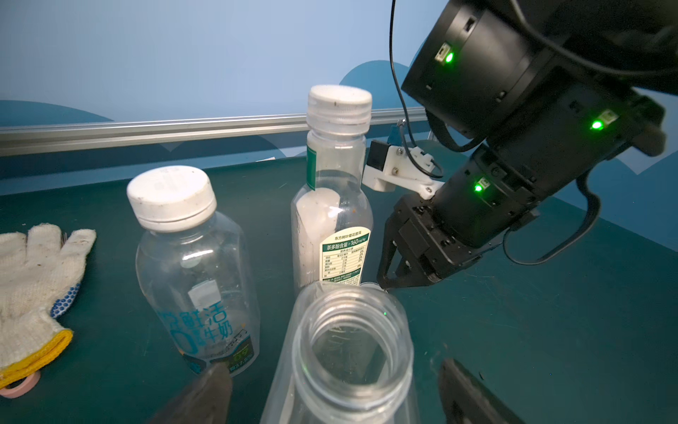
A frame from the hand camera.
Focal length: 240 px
Centering the tool tip on the white bottle cap @ [170, 195] calls for a sideways translation of 3.2 in left.
To point right at the white bottle cap @ [170, 195], the image-frame shift for the gripper is up.
